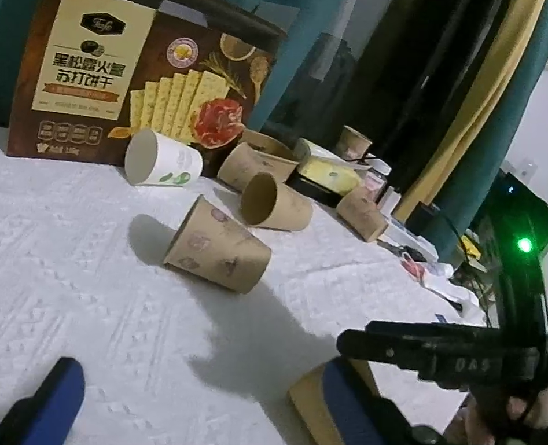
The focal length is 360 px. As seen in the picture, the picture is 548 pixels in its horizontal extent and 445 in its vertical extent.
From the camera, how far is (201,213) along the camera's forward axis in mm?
301

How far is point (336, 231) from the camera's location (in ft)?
2.026

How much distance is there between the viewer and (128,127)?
1.366ft

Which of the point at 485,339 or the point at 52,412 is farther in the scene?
the point at 485,339

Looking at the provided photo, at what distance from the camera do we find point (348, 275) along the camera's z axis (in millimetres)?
500

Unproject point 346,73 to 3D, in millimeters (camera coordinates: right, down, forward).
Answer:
(317, -612, 1362)

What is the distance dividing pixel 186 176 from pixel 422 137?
1041 mm

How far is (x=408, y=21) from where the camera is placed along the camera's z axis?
1.173 meters

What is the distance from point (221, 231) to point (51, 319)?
0.159 metres

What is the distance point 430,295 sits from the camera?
0.609 meters

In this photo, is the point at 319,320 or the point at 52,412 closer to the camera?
the point at 52,412

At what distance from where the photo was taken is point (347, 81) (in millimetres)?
1360

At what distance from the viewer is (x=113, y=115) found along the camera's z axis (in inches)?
15.46

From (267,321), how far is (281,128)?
126.9 cm

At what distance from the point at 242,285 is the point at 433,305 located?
1.364 ft

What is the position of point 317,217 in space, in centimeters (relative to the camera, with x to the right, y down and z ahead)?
(7.6, -0.9, 62.5)
